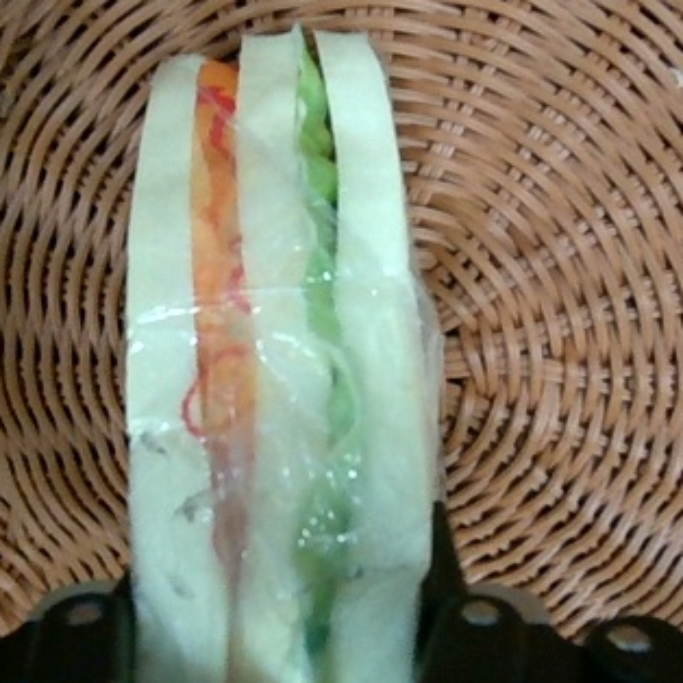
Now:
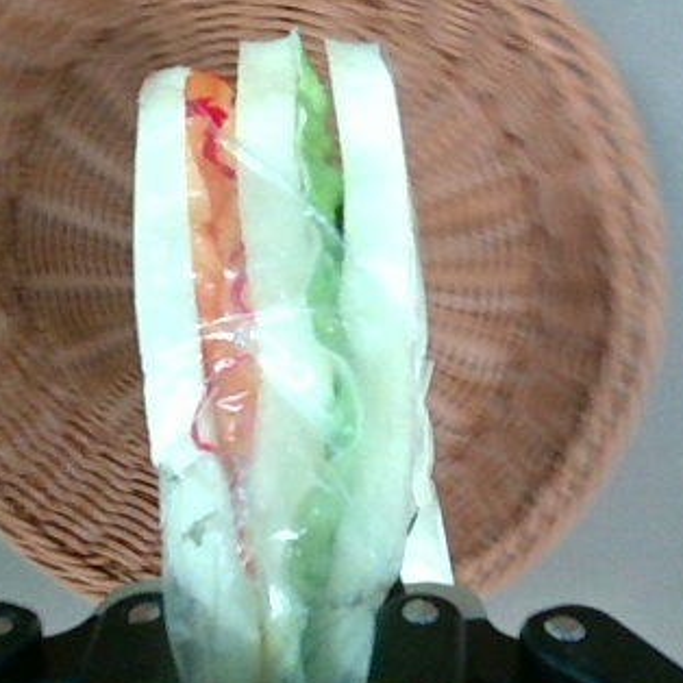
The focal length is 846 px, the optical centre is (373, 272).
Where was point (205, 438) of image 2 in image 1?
moved
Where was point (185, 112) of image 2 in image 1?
moved
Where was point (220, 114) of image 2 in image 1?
moved
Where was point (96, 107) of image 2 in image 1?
[139, 41]
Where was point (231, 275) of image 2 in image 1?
moved
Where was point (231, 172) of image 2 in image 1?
moved
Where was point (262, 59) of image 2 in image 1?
moved
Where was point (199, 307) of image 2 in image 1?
moved
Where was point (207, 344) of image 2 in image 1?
moved
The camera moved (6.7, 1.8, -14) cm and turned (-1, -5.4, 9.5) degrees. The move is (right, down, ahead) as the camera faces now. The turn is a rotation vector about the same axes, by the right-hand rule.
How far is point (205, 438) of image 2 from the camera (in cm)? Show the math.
Match in image 1: it moved, so can't triangulate
Depth ≈ 12.2 cm
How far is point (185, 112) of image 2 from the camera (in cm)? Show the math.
Match in image 1: it moved, so can't triangulate
Depth ≈ 13.6 cm
